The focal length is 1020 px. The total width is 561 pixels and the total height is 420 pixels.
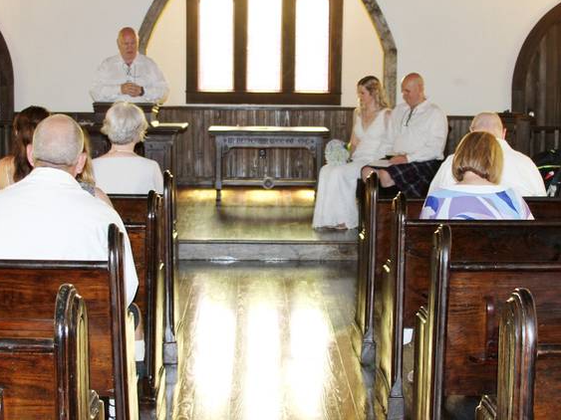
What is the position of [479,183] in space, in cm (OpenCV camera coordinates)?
(84, -11, 424)

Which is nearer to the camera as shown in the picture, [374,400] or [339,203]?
[374,400]

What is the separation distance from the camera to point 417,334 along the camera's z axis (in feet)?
12.3

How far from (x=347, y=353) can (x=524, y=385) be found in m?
3.18

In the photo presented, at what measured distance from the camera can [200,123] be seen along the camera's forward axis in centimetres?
1260

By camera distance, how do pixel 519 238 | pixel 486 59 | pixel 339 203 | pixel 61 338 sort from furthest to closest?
pixel 486 59 > pixel 339 203 > pixel 519 238 > pixel 61 338

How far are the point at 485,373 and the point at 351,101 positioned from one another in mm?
9668

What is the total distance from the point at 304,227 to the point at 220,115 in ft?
13.7

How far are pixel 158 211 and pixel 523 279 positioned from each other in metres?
1.76

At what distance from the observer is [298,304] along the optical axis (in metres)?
6.46

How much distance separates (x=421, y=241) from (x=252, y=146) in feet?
23.0

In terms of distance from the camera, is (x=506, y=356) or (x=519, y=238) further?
(x=519, y=238)

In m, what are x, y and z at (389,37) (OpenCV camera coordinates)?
(1.08, -1.71, 10.00)

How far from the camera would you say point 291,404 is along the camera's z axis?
4494mm

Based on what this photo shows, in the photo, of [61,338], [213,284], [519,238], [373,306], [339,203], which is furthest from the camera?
[339,203]

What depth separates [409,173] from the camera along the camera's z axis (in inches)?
316

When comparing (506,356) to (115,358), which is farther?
(115,358)

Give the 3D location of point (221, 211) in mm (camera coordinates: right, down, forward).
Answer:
(-570, 14, 9889)

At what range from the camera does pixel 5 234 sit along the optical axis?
3.32 meters

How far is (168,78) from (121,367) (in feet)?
32.0

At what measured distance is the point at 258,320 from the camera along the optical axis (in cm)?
599

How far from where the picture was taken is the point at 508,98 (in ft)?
33.8

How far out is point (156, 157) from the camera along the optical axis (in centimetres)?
801
